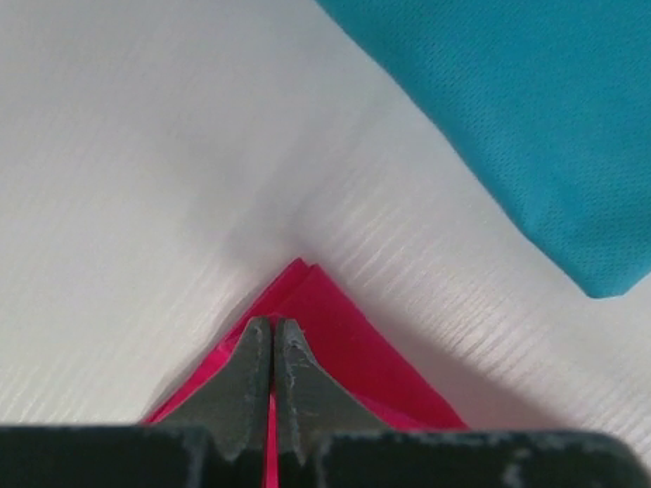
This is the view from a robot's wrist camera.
> depth from camera for point x=582, y=221
[1] 10 in [2] 7 in
2
> depth from camera for point x=612, y=296
[1] 7 in [2] 12 in
1
> depth from camera for point x=602, y=183
[1] 4 in [2] 6 in
2
> depth from camera for point x=120, y=2
[1] 7 in [2] 4 in
1
> depth from camera for point x=287, y=110
[1] 3 in [2] 7 in [3] 2 in
2
